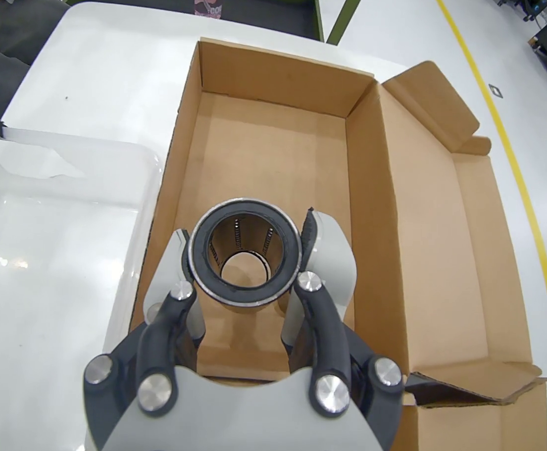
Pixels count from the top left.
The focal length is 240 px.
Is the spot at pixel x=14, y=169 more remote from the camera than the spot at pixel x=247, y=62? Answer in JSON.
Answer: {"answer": false}
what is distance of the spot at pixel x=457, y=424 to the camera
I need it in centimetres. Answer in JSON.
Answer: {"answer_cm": 20.2}
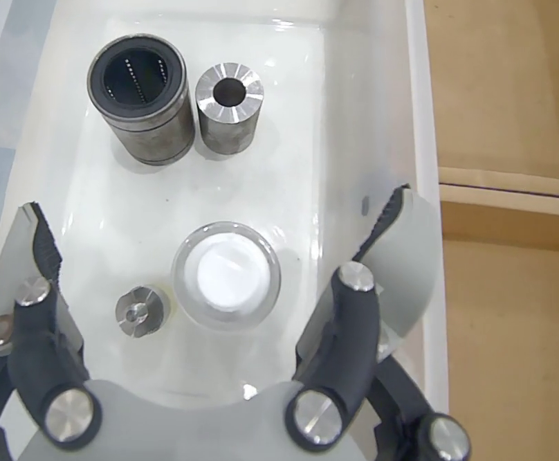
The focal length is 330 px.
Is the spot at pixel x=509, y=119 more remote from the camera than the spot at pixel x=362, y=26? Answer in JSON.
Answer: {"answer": true}
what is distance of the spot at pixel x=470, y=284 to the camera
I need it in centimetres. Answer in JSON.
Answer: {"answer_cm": 23.5}
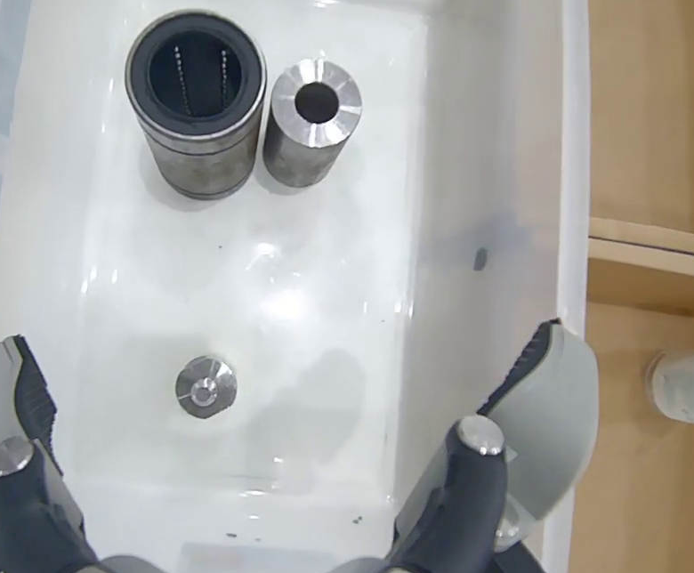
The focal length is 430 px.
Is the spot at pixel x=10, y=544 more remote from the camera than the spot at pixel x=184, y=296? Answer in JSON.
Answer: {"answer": false}
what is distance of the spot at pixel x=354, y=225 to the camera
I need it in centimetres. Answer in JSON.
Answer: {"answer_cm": 23.5}
